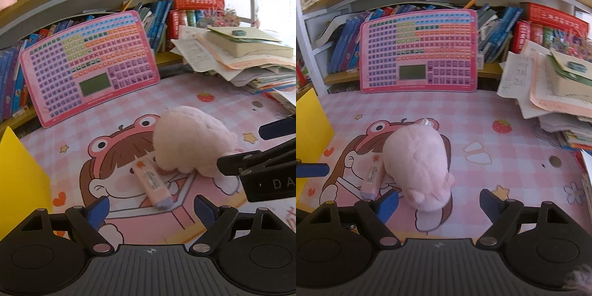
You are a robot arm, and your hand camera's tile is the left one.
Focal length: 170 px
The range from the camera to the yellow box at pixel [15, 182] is 14.5 cm.
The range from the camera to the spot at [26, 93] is 37.4 cm.
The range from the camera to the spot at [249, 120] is 27.4 cm.
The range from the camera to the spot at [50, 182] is 24.6 cm.
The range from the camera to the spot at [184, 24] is 47.7 cm.
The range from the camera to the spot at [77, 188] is 23.0 cm.
